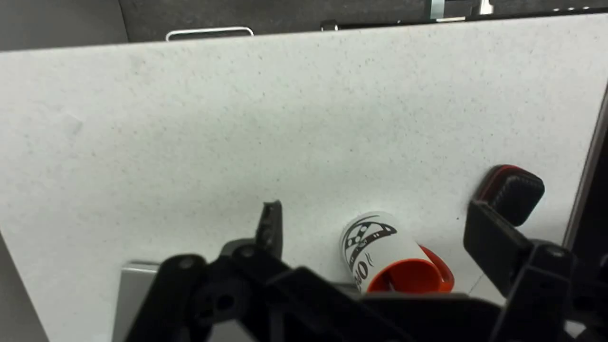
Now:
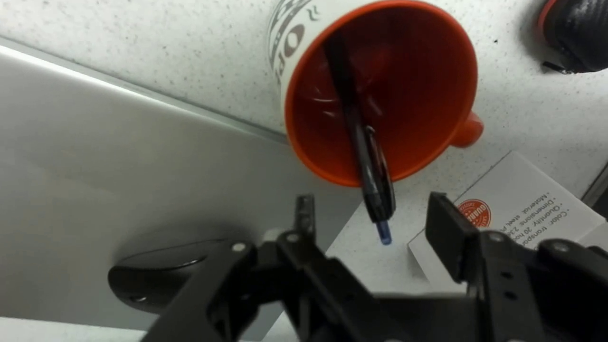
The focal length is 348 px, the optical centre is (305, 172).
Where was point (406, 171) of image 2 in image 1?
hidden
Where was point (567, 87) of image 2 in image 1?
hidden
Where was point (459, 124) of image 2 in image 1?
[438, 290]
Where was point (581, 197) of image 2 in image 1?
hidden
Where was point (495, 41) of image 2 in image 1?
[457, 218]
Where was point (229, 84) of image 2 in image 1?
[325, 267]
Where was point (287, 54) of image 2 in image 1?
[361, 276]
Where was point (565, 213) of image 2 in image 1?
hidden
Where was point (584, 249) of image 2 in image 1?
on the gripper
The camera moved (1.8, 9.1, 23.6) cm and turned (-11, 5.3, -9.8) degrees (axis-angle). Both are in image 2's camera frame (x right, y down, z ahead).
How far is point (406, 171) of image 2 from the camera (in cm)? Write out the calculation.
Match in image 1: hidden, so can't triangulate
Estimated depth: about 16.5 cm
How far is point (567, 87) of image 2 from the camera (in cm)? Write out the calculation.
Match in image 1: hidden, so can't triangulate
Estimated depth: about 27.1 cm
